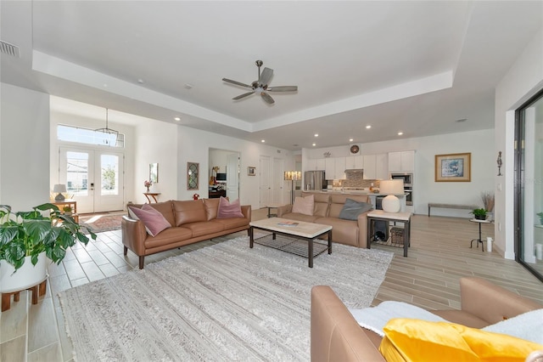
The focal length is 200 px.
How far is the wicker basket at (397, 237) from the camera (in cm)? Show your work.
Edges: (397, 227), (397, 244)
Physical size: about 32.0 cm
Size in the image = 244 - 227 = 17 px
Distance from the camera = focal length * physical size / size in the image = 200 * 32.0 / 17 = 376.5 cm
